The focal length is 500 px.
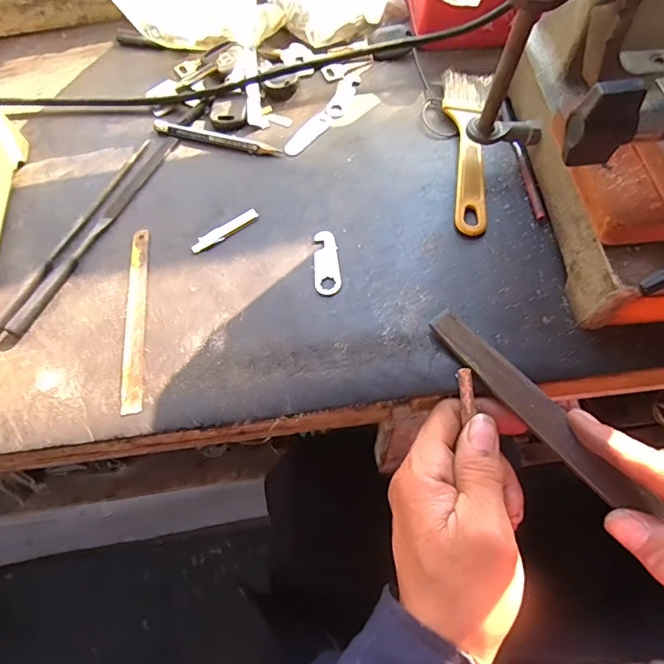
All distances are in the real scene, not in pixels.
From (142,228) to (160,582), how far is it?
2.627 feet

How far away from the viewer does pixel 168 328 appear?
0.988 feet

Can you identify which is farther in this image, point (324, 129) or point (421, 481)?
point (324, 129)

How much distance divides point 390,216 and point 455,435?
5.79 inches

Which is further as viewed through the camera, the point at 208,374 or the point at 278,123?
the point at 278,123

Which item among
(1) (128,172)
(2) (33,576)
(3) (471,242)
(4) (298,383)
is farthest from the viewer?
(2) (33,576)

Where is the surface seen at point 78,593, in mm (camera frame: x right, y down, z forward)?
(-459, 475, 903)

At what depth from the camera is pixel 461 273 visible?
30.4cm

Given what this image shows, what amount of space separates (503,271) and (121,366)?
0.236m

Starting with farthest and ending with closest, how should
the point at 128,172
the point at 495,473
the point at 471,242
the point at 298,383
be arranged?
the point at 128,172
the point at 471,242
the point at 298,383
the point at 495,473

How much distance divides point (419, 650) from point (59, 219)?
337 mm

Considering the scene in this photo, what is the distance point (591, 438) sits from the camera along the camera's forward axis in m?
0.249

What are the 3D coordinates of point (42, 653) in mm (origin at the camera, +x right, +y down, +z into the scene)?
(-502, 559, 865)

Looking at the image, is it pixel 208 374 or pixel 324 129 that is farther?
pixel 324 129

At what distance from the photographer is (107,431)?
0.274 meters

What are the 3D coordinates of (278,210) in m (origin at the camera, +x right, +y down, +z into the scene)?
(-0.036, -0.081, 0.332)

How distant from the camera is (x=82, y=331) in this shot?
11.91 inches

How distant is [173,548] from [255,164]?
80.9 cm

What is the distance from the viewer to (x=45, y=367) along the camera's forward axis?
29.2cm

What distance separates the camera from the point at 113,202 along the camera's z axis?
343 mm

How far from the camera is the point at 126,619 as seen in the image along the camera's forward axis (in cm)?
88.4

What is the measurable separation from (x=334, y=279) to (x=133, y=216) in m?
0.149

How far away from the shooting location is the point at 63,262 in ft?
1.046
